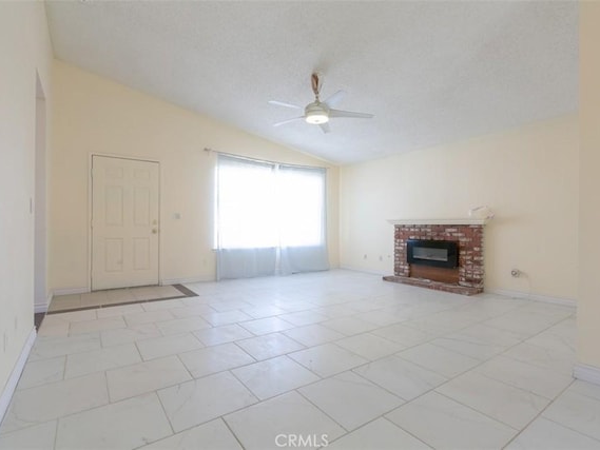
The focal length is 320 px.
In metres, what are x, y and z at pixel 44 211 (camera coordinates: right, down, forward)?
(-3.08, -0.16, 3.84)

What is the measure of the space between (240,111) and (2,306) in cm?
428

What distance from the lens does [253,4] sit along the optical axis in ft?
9.78

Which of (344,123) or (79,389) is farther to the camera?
(344,123)

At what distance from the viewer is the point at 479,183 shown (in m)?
5.10

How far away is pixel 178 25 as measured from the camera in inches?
134

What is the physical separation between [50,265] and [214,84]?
11.1 ft

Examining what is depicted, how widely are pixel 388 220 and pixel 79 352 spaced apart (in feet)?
17.2

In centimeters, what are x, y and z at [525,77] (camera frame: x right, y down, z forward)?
(246, -161, 345)

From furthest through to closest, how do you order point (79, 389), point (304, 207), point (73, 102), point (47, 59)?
point (304, 207) → point (73, 102) → point (47, 59) → point (79, 389)

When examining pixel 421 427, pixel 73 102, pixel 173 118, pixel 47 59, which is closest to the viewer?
pixel 421 427

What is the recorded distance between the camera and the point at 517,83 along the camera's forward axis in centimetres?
359

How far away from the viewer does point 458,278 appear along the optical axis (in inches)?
206

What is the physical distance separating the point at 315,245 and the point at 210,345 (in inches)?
185

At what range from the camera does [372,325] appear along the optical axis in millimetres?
3305

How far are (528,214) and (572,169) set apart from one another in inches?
29.8

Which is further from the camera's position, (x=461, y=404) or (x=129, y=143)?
(x=129, y=143)

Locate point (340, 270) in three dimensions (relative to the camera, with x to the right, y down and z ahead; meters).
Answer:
(0.94, 1.07, 7.45)

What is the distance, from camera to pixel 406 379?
83.8 inches

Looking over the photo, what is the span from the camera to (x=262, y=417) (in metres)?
1.71

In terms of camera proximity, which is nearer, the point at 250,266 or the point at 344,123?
the point at 344,123

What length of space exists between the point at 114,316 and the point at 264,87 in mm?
3435

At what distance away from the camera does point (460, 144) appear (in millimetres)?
5366
